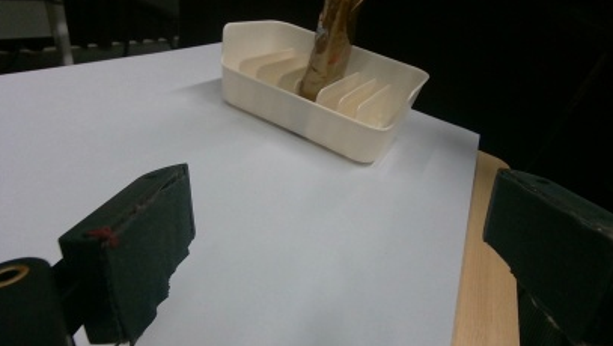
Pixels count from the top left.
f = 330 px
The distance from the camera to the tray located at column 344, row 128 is 0.35 m.
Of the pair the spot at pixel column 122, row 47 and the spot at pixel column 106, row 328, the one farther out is the spot at pixel column 122, row 47.
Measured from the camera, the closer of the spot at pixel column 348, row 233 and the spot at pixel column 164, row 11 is the spot at pixel column 348, row 233.
